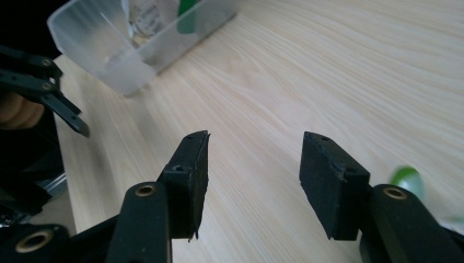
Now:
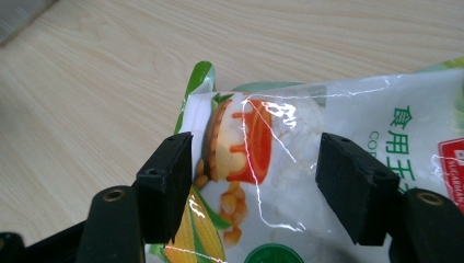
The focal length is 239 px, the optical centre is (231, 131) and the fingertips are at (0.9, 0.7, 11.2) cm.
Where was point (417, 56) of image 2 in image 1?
out of view
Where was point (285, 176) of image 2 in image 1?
out of view
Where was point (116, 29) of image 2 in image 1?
[267, 78]
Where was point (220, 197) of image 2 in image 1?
out of view
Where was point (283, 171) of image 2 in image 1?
out of view
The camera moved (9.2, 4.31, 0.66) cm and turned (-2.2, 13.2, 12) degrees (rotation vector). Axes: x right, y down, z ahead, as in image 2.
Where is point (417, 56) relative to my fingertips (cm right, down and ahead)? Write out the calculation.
Match in image 1: out of view, so can't triangulate
Depth by eye ≈ 16.3 cm
Right of the camera = (x - centre x) · depth / focal length = (417 - 231) · 16.3 / 239 = 12.7 cm
Down from the camera = (y - centre y) · depth / focal length = (56 - 131) · 16.3 / 239 = -5.1 cm
Offset = (right, down, depth) - fingertips = (12.7, -5.1, 16.3) - (0.9, 0.7, 11.2) = (11.8, -5.8, 5.1) cm
Would closing now pinch that exact spot? no
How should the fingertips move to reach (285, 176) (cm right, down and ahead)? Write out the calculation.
Match in image 1: out of view, so can't triangulate
Depth by eye ≈ 10.1 cm
Right of the camera = (x - centre x) · depth / focal length = (285 - 231) · 10.1 / 239 = 2.3 cm
Down from the camera = (y - centre y) · depth / focal length = (176 - 131) · 10.1 / 239 = 1.9 cm
Offset = (right, down, depth) - fingertips = (2.3, 1.9, 10.1) - (0.9, 0.7, 11.2) = (1.4, 1.2, -1.1) cm
Would closing now pinch that exact spot? yes
